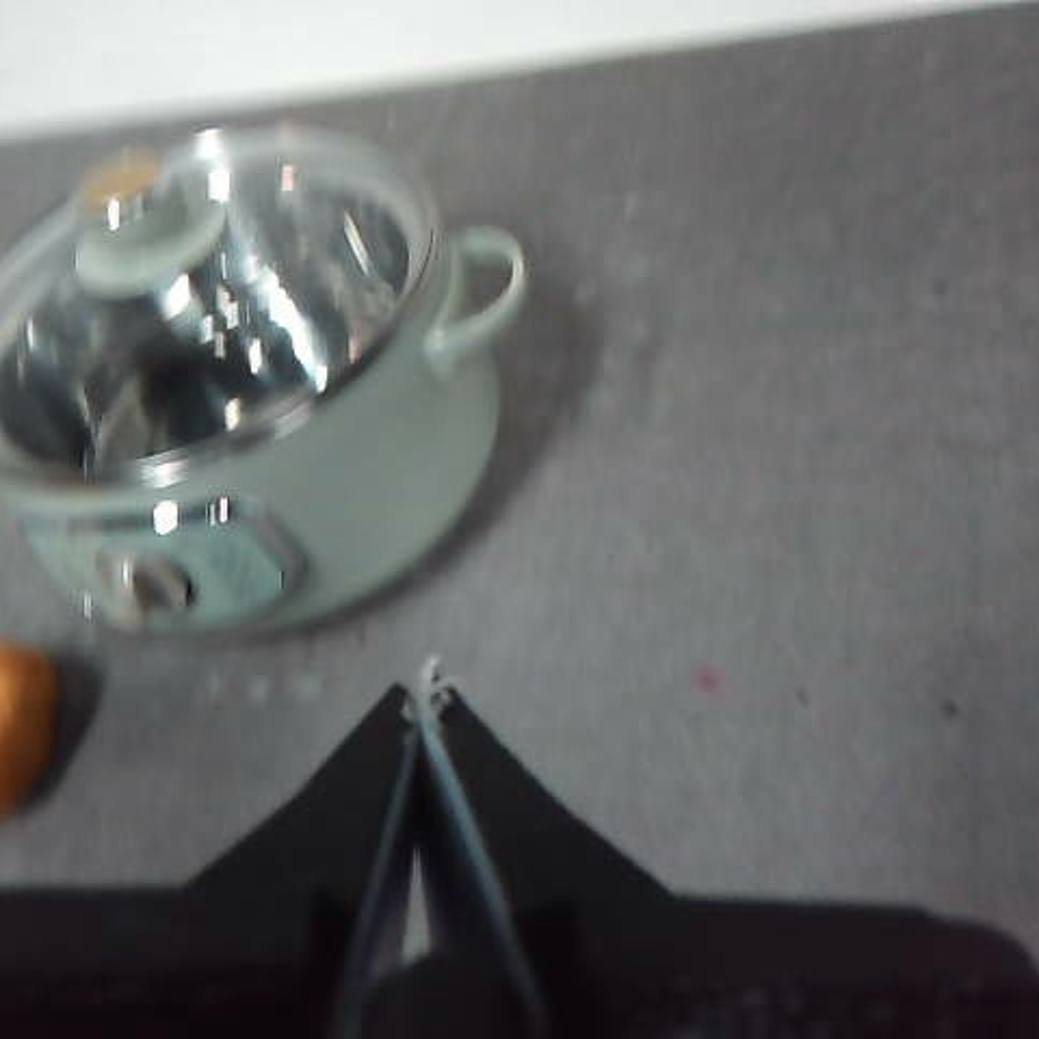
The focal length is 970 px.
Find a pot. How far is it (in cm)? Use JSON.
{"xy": [219, 379], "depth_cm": 56.5}
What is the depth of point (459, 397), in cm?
43.7
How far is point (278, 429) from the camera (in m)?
0.373
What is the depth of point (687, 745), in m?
0.393
